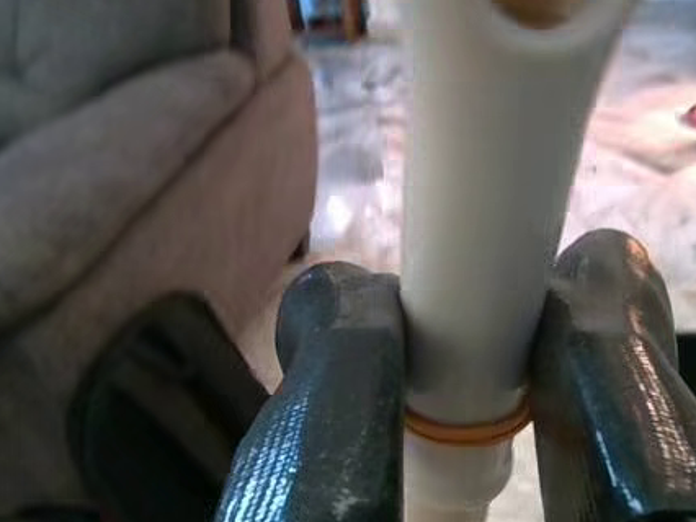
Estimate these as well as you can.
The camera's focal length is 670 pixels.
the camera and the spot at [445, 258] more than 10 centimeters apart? No
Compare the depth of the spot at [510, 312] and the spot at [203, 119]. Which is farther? spot at [203, 119]
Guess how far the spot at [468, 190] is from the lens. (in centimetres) 7.4
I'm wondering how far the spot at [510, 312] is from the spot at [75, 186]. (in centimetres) 81.9
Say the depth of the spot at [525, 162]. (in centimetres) 7.2
